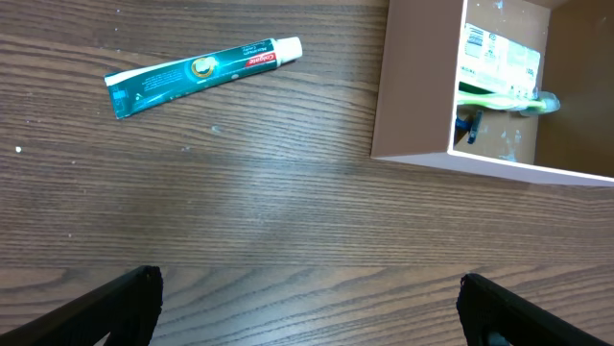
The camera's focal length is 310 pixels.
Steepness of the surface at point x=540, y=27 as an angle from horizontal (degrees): 1°
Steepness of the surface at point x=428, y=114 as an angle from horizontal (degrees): 90°
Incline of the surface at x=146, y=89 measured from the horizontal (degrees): 9°
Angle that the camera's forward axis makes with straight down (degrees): 14°
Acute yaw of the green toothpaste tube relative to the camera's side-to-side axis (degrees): 18°
